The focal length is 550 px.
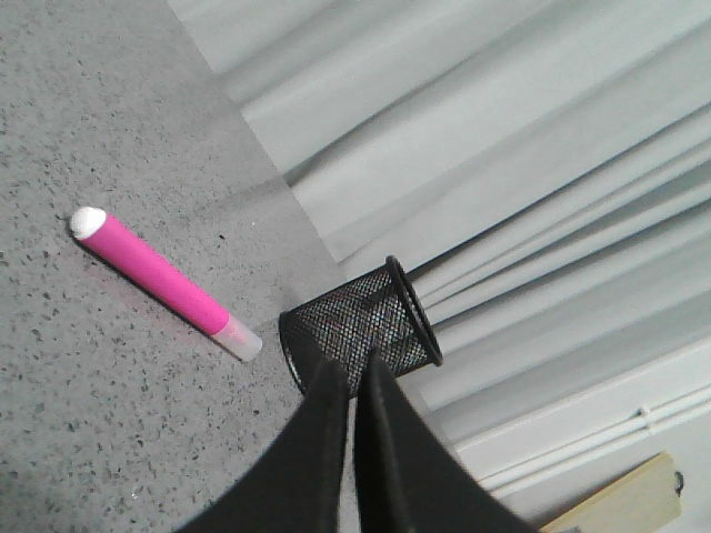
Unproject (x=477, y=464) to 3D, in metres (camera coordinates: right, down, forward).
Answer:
(0.232, 0.423, 1.059)

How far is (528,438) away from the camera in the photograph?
1.037 m

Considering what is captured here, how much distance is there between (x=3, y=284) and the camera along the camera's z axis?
177mm

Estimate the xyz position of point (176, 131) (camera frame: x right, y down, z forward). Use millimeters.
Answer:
(-128, -80, 390)

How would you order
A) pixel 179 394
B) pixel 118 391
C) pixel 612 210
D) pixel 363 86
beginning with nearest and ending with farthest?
pixel 118 391 < pixel 179 394 < pixel 363 86 < pixel 612 210

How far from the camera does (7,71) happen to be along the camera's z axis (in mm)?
233

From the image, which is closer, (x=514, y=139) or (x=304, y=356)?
(x=304, y=356)

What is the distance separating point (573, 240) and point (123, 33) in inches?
26.19

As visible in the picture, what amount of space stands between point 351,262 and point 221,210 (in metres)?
0.391

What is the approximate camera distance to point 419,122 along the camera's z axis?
65.8 cm

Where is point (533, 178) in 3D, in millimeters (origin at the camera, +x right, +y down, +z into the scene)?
(240, -90, 742)

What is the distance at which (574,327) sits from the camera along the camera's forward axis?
90.9cm

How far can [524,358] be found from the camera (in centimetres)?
91.8

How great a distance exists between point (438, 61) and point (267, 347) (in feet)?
1.280

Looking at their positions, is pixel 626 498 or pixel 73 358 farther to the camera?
pixel 626 498

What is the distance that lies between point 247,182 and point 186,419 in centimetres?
29.4

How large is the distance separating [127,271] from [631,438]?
3.572 ft

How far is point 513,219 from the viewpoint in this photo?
77.7 cm

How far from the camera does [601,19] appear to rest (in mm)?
625

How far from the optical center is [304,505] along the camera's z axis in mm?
65

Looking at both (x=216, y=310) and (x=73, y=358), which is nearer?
(x=73, y=358)

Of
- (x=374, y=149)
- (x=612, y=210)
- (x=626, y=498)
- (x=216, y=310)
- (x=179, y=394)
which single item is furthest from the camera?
(x=626, y=498)

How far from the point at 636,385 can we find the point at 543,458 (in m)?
0.220
